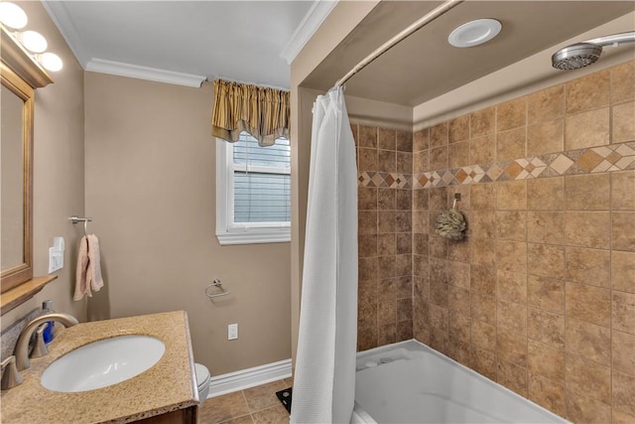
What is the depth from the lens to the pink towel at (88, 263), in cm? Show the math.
Edge pixels: (93, 233), (87, 297)
Actual span across the view ~ 36.5 cm
Apparent span = sqrt((93 - 87)**2 + (297 - 233)**2) = 64 px
Focal length ~ 300 px
Depth = focal length * actual span / apparent span = 300 * 36.5 / 64 = 171.1 cm
